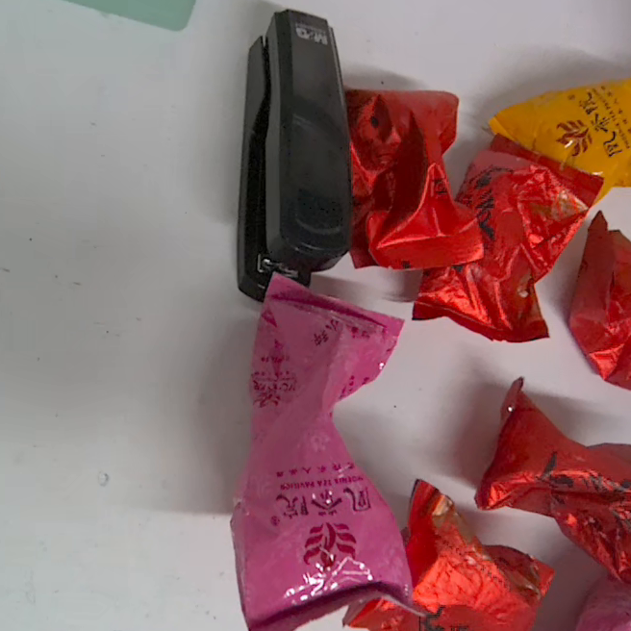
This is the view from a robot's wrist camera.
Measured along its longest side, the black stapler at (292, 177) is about 10 centimetres.
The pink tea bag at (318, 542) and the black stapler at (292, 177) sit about 12 centimetres from each other.
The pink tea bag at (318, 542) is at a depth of 19 centimetres.
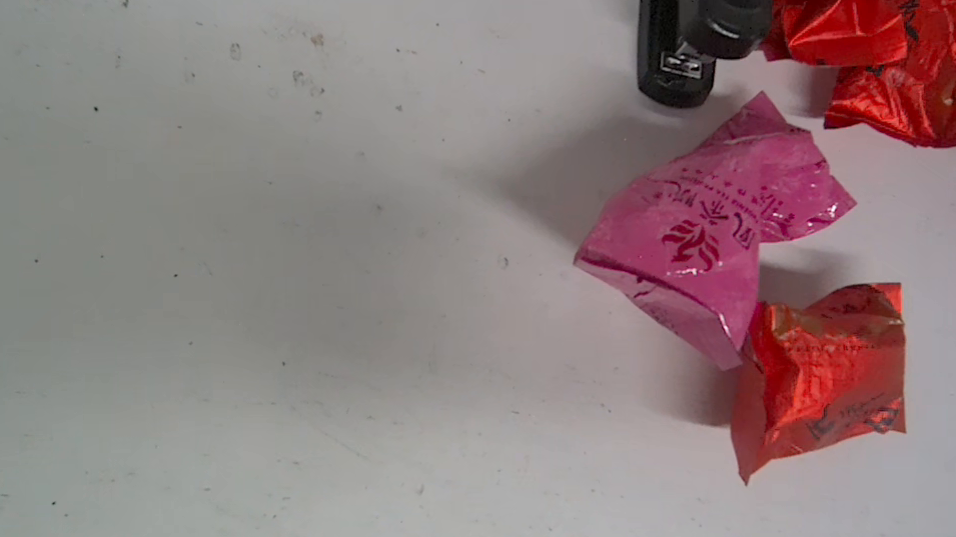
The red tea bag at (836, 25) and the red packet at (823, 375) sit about 12 centimetres from each other.
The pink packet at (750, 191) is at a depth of 19 centimetres.
